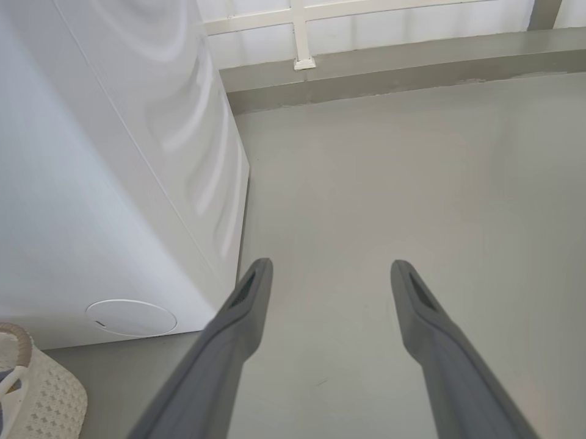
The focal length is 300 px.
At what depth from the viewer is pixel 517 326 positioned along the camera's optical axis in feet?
1.186

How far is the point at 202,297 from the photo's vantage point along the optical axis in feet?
1.218

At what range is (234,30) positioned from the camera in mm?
822

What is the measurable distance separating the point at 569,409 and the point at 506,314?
119 millimetres

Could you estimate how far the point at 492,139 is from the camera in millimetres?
649

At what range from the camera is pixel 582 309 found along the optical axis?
1.165 ft

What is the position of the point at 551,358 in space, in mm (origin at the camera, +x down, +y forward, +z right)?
(171, 327, 315)

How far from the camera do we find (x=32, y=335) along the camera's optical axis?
416 mm

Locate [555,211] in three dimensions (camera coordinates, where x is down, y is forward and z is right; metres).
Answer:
(-0.013, 0.475, 0.461)

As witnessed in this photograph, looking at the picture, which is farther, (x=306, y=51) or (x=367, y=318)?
(x=306, y=51)

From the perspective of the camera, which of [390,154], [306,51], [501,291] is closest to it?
[501,291]

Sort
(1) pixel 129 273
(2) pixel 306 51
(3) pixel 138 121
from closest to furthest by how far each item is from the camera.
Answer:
(3) pixel 138 121 < (1) pixel 129 273 < (2) pixel 306 51

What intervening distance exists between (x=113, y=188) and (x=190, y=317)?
21.5cm

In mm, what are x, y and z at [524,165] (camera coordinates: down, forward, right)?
(-113, 571, 482)

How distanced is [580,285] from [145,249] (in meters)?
0.561

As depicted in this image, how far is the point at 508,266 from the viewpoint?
42.3 centimetres

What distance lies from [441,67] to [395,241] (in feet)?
2.119

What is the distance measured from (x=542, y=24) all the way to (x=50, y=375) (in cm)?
157.1

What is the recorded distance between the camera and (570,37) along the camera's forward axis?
2.823ft

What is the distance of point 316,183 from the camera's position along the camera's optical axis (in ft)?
2.131

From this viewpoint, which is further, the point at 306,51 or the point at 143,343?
the point at 306,51

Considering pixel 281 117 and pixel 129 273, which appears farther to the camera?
pixel 281 117

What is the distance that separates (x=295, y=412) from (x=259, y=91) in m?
0.800
